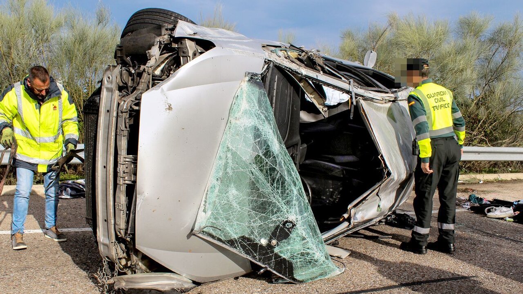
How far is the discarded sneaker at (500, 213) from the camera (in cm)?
557.8
